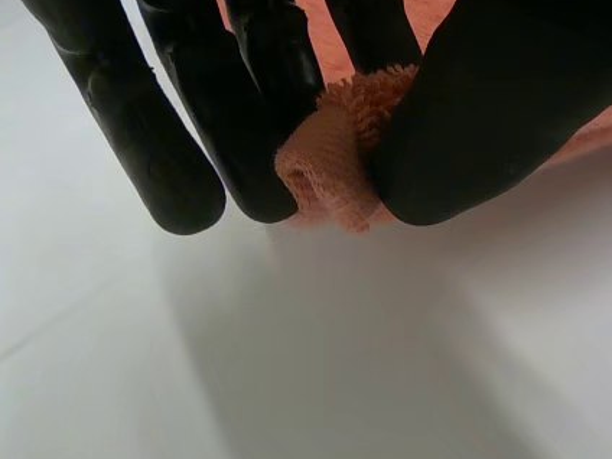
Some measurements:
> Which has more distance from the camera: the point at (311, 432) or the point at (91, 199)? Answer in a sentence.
Seen from the camera, of the point at (91, 199) and the point at (311, 432) the further one is the point at (91, 199).
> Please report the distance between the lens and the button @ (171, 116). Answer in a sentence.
I don't see the button anywhere in the frame.
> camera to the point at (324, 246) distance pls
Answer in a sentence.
The point at (324, 246) lies at roughly 22.0 cm from the camera.
